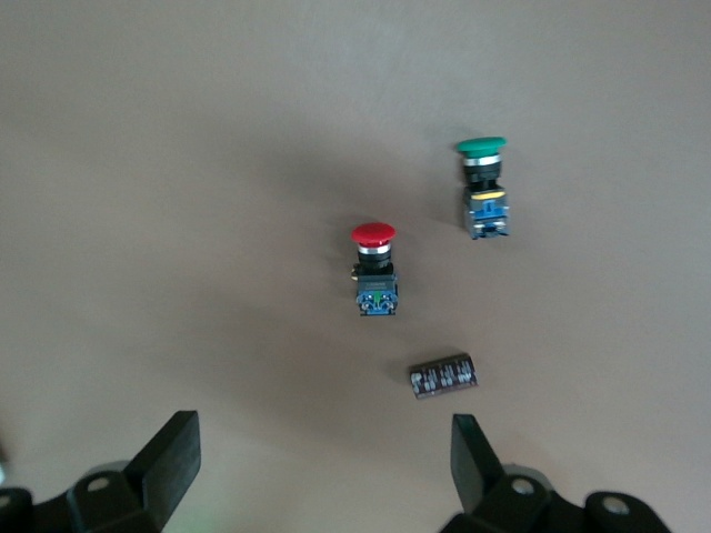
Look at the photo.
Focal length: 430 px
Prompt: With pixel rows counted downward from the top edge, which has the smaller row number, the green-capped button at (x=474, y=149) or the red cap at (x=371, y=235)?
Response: The green-capped button.

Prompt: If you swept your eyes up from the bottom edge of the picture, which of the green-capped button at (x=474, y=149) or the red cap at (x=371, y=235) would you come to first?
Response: The red cap.

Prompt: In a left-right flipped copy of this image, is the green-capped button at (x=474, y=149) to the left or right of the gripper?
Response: Left.

